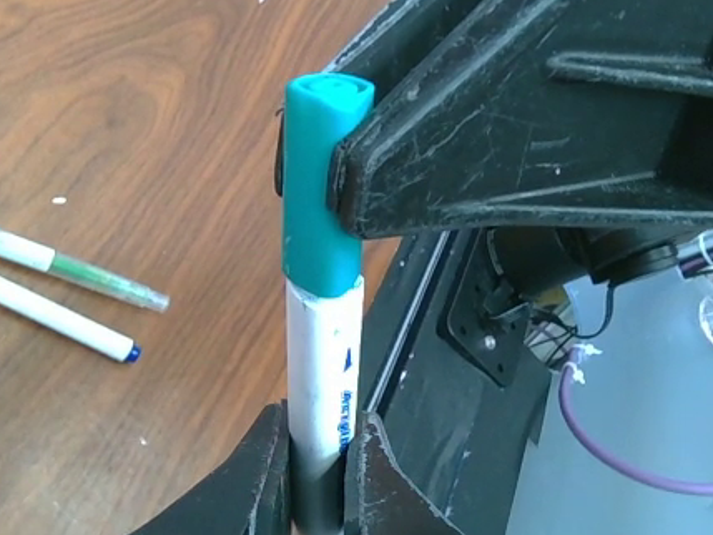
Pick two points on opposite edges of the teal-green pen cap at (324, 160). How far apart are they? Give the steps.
Real size ≈ 3.1 cm
Edge pixels: (315, 294), (330, 74)
Size in pixels = sqrt((330 - 315)^2 + (294 - 74)^2) = 221 px
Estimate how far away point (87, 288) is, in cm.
27.6
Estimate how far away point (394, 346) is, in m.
0.397
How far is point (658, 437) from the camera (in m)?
0.576
